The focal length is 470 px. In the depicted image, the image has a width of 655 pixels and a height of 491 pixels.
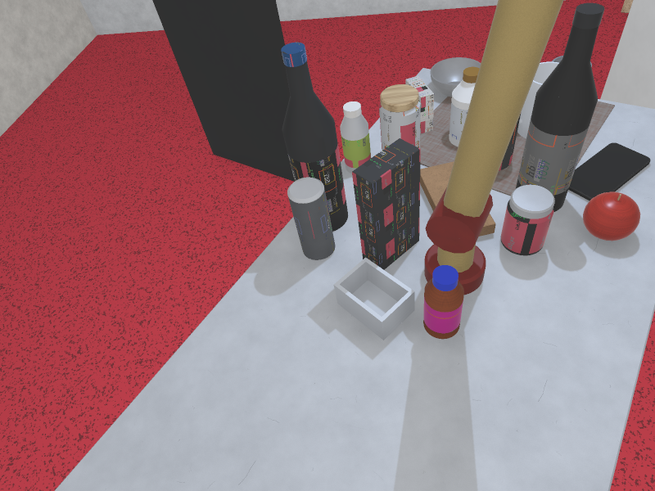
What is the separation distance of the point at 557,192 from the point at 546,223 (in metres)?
0.094

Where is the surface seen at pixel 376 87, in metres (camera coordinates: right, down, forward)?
(0.268, -0.867, 2.609)

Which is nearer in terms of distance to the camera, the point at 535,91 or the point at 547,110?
the point at 547,110

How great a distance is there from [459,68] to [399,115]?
359 mm

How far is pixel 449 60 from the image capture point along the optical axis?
1007mm

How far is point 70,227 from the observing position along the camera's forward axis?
86.14 inches

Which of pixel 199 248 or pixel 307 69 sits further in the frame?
pixel 199 248

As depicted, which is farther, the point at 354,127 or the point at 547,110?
the point at 354,127

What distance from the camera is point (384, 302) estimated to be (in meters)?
0.681

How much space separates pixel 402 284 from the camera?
0.644 metres

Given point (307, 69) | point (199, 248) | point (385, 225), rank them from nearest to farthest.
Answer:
point (307, 69), point (385, 225), point (199, 248)

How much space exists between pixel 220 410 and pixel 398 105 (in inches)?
20.21

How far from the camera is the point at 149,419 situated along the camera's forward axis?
616mm

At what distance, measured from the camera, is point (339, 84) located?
268.3 centimetres

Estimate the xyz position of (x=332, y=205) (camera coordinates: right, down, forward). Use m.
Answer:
(0.008, -0.063, 0.749)

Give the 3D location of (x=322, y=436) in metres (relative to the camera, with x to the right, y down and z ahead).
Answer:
(-0.006, 0.230, 0.571)

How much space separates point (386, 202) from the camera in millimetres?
627

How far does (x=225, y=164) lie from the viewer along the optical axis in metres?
2.342

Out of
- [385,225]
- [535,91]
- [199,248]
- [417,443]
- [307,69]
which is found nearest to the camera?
[417,443]

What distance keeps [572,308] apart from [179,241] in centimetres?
169.3

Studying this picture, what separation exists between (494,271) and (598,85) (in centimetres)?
215.3

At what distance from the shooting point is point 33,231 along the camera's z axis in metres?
2.205

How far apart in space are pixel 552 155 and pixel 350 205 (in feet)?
1.063
